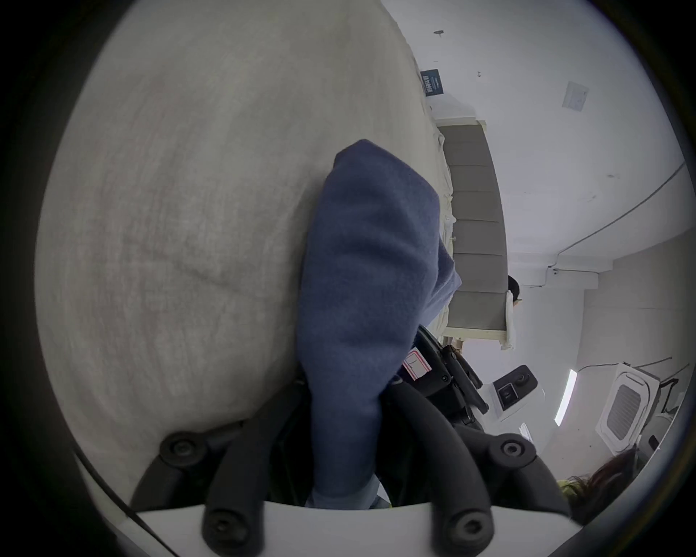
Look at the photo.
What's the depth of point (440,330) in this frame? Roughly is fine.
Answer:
77 centimetres
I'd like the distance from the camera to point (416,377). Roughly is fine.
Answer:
15 centimetres
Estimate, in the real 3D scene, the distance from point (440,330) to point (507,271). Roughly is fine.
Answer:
40 centimetres
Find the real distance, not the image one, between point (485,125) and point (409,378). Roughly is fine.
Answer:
139 centimetres
